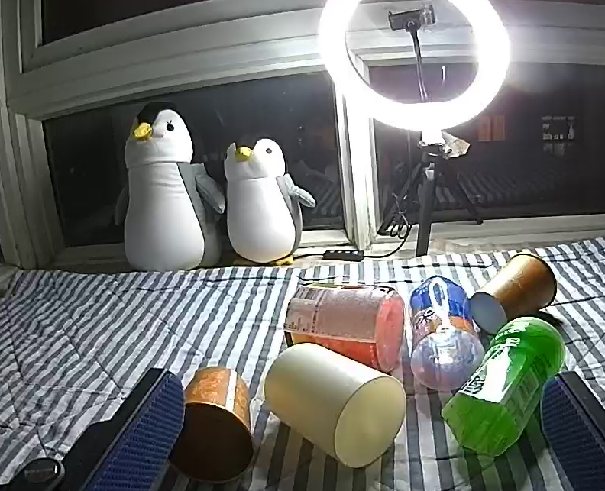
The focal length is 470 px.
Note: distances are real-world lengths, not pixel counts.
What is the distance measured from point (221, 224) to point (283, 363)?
47.4cm

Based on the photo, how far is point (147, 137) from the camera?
73.0 centimetres

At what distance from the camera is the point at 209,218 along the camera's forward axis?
79.7cm

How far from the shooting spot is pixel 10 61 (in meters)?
0.803

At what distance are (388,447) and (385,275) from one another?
0.344 m

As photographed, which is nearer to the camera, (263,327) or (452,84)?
(263,327)

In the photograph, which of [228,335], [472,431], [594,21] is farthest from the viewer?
[594,21]

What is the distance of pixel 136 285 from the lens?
72.6 cm

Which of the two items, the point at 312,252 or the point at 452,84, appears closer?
the point at 452,84

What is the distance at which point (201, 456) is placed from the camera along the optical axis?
1.102ft

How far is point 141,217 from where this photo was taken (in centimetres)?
76.9

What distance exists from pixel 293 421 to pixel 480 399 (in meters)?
0.140

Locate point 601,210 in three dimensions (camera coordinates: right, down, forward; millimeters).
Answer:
(578, -68, 782)

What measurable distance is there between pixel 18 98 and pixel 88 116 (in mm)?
172

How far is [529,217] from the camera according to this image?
80.9cm

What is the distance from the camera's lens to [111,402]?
1.433 feet

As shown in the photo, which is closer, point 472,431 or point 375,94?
point 472,431

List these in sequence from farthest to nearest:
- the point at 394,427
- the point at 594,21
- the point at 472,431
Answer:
the point at 594,21
the point at 394,427
the point at 472,431

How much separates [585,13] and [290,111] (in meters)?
0.549

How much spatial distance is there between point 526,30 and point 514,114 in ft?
0.526

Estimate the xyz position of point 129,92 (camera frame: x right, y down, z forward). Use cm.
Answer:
(-33.0, -28.1, 80.9)

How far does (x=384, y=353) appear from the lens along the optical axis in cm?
41.6

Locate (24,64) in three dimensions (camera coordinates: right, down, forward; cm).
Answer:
(-59.4, -37.0, 81.1)
